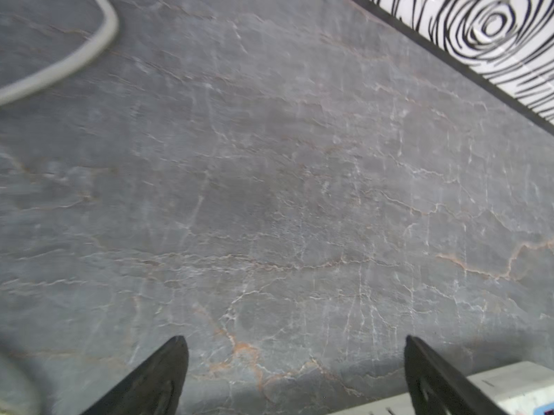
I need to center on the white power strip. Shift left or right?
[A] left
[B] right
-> B
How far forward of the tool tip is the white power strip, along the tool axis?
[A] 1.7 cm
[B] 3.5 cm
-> B
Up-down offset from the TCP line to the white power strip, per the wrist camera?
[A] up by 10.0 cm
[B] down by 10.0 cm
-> B
